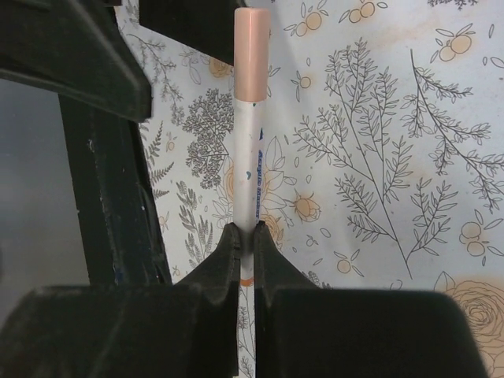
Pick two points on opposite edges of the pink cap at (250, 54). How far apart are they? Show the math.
Real size ≈ 1.2 cm
Opposite edges: (234, 54), (267, 55)
Size in pixels = √((267 - 234)² + (55 - 54)²) = 33 px
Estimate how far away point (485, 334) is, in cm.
16.9
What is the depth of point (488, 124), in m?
0.166
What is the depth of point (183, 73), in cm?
28.3
